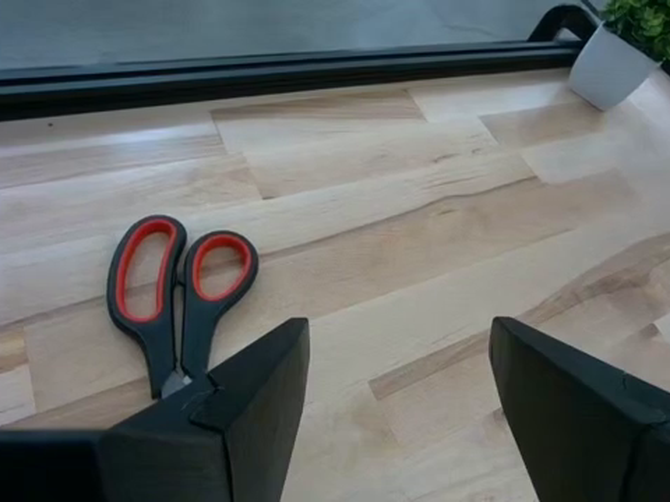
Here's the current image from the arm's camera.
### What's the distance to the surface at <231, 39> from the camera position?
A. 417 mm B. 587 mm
A.

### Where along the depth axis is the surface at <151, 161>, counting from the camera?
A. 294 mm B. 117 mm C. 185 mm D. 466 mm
A.

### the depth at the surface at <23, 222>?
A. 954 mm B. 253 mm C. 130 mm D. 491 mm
B.

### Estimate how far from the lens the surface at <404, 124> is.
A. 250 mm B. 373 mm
B.

